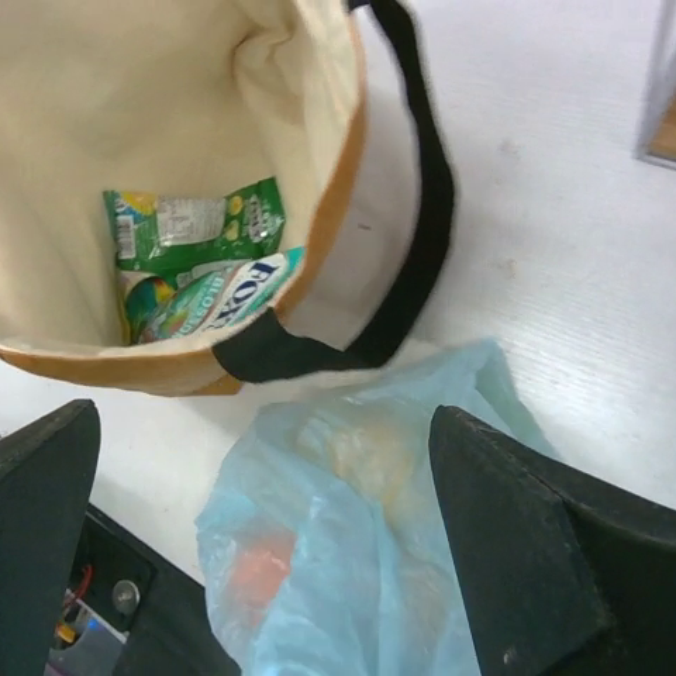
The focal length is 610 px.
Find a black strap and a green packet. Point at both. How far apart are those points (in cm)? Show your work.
Black strap: at (264, 355), depth ~ 26.4 cm
Green packet: at (180, 233), depth ~ 52.2 cm
Difference across the image ~ 12.2 cm
Depth difference = 52.2 - 26.4 = 25.8 cm
Distance = sqrt(difference across the image**2 + depth difference**2) = sqrt(12.2**2 + 25.8**2) = 28.5 cm
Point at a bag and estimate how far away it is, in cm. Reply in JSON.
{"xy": [193, 97], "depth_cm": 51.5}
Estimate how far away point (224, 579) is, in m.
0.45
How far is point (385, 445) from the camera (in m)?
0.39
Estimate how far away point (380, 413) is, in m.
0.40
